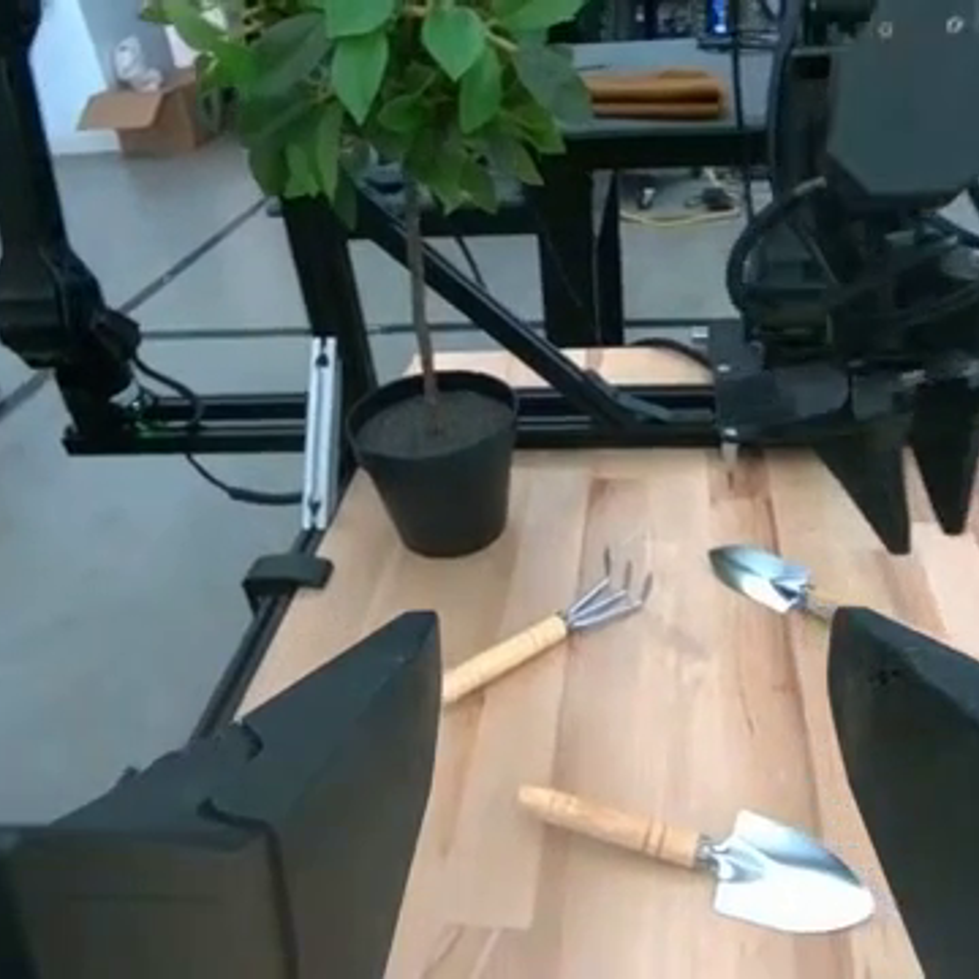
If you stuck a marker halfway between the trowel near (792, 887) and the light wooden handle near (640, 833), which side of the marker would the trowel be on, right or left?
right
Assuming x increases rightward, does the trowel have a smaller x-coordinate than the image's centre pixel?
no
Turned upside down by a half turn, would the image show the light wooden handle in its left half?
yes
